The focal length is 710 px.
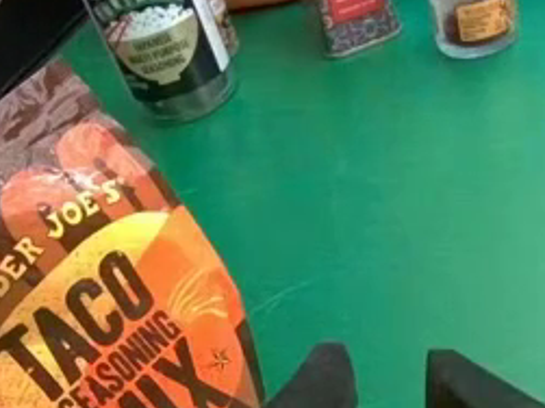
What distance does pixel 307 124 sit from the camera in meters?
0.349

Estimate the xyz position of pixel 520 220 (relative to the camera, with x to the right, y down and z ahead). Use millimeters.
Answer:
(90, 6, 249)

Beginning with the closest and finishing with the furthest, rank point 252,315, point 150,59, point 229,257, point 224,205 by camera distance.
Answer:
1. point 252,315
2. point 229,257
3. point 224,205
4. point 150,59

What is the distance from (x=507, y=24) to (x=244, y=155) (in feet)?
0.475

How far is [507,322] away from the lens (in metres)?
0.214

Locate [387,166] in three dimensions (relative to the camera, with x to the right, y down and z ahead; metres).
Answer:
(0.050, -0.016, 0.300)

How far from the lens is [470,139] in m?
0.297

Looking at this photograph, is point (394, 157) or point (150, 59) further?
point (150, 59)

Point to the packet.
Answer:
(79, 359)

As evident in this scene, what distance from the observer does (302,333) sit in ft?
0.779

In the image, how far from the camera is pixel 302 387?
8.6cm

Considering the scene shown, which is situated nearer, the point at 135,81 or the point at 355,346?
the point at 355,346

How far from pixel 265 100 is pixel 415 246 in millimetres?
157

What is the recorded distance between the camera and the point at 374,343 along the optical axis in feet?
0.734

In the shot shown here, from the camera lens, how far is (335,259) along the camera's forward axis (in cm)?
26.3

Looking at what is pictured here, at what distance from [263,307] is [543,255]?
0.328ft

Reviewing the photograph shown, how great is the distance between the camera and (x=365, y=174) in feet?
0.987

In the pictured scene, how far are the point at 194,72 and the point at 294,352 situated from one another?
0.195 m
